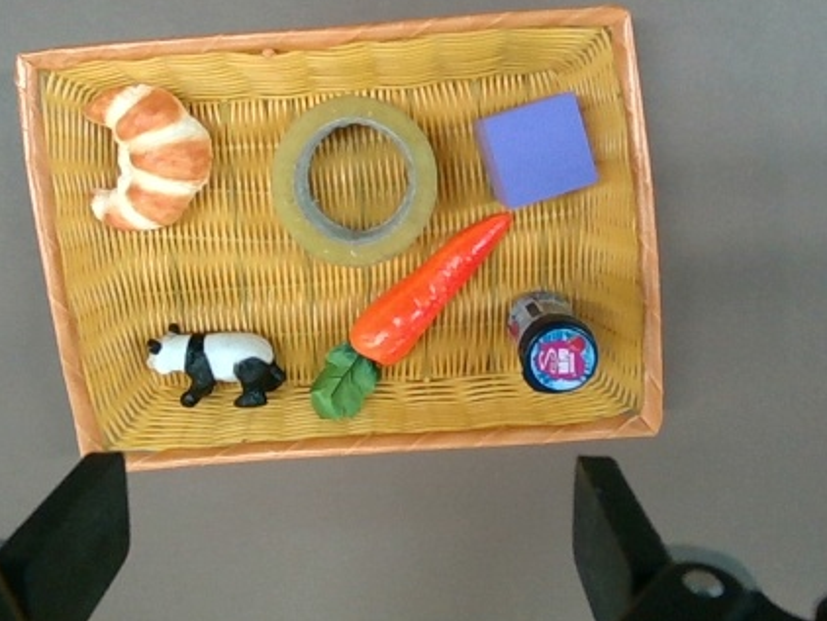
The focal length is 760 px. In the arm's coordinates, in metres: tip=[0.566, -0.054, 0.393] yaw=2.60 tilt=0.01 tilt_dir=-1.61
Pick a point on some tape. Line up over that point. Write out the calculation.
Tape: pixel (328, 239)
Going straight down, the gripper lands at: (385, 266)
Offset right in the image ≈ -0.038 m
Offset up in the image ≈ 0.018 m
Image right, in the arm's axes = (cos(yaw), sin(yaw)) = (cos(2.60), sin(2.60)) = (-0.857, 0.516)
Image up, in the arm's axes = (-sin(yaw), cos(yaw)) = (-0.516, -0.857)
Move = offset right · image right + offset up · image up = -0.038 · (-0.857, 0.516) + 0.018 · (-0.516, -0.857) = (0.023, -0.035) m
New position = tip + move = (0.566, -0.054) + (0.023, -0.035) = (0.589, -0.089) m
Length of the move = √(0.023² + (-0.035)²) = 0.042 m
Lined up already (within 0.02 m)? 0.042 ≥ 0.02, so no
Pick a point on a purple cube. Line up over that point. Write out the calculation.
Purple cube: pixel (534, 145)
Going straight down, the gripper lands at: (385, 266)
Offset right in the image ≈ 0.097 m
Offset up in the image ≈ 0.078 m
Image right, in the arm's axes = (cos(yaw), sin(yaw)) = (cos(2.60), sin(2.60)) = (-0.857, 0.516)
Image up, in the arm's axes = (-sin(yaw), cos(yaw)) = (-0.516, -0.857)
Move = offset right · image right + offset up · image up = 0.097 · (-0.857, 0.516) + 0.078 · (-0.516, -0.857) = (-0.123, -0.017) m
New position = tip + move = (0.566, -0.054) + (-0.123, -0.017) = (0.443, -0.071) m
Length of the move = √((-0.123)² + (-0.017)²) = 0.124 m
Lined up already (within 0.02 m)? 0.124 ≥ 0.02, so no
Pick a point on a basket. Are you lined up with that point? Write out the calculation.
Basket: pixel (224, 269)
Going straight down, the gripper lands at: (385, 266)
Offset right in the image ≈ -0.119 m
Offset up in the image ≈ -0.008 m
Image right, in the arm's axes = (cos(yaw), sin(yaw)) = (cos(2.60), sin(2.60)) = (-0.857, 0.516)
Image up, in the arm's axes = (-sin(yaw), cos(yaw)) = (-0.516, -0.857)
Move = offset right · image right + offset up · image up = -0.119 · (-0.857, 0.516) + (-0.008) · (-0.516, -0.857) = (0.106, -0.055) m
New position = tip + move = (0.566, -0.054) + (0.106, -0.055) = (0.672, -0.109) m
Length of the move = √(0.106² + (-0.055)²) = 0.119 m
Lined up (within 0.02 m)? 0.119 ≥ 0.02, so no
